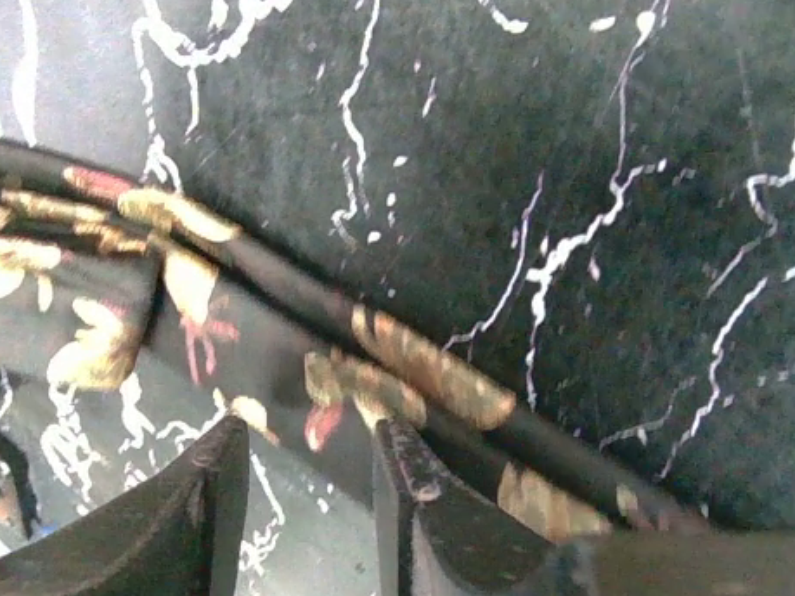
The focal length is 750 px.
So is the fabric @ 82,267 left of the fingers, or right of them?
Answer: The answer is left.
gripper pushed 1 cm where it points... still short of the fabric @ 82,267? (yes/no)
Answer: yes
